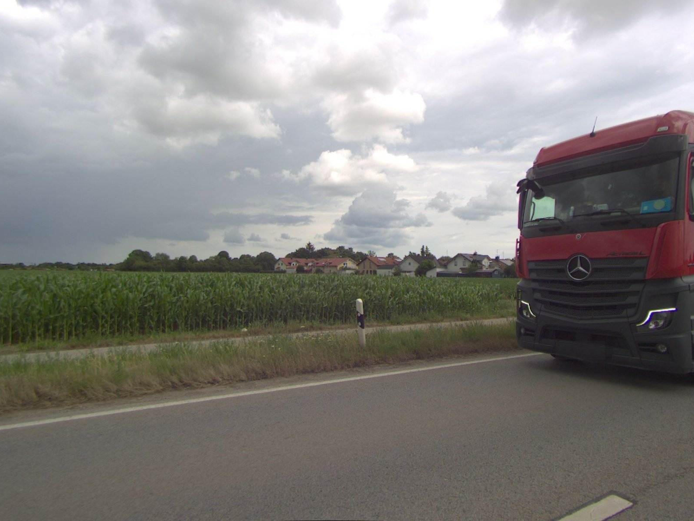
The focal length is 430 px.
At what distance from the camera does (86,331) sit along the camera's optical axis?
9.92m

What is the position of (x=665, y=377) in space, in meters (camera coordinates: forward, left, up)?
(6.17, -4.49, -1.59)

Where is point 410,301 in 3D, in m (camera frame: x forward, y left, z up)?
(17.50, -2.56, -1.62)

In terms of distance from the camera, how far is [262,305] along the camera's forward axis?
44.0ft

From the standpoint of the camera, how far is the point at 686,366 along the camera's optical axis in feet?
22.5

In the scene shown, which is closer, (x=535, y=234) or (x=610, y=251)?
(x=610, y=251)

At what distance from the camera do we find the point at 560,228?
282 inches

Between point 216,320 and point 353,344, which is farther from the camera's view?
point 216,320

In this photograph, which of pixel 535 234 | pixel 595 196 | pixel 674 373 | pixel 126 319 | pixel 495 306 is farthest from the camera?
pixel 495 306

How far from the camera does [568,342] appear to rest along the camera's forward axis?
22.6 feet

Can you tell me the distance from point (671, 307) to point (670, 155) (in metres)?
2.02

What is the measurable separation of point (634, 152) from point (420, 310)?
32.7ft

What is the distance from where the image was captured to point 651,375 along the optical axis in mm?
6287

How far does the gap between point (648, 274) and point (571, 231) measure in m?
1.28

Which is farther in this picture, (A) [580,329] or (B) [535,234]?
(B) [535,234]

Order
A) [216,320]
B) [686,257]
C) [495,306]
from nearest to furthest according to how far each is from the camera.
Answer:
[686,257] < [216,320] < [495,306]

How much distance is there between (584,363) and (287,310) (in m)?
8.96

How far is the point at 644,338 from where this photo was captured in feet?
17.5

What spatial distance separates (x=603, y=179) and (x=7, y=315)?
45.3ft

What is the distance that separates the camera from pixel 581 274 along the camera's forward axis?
6826mm

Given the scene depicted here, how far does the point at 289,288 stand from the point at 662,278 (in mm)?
10261

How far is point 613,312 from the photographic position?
6.42 meters

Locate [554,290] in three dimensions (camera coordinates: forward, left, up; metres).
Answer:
(7.26, -3.46, -0.49)
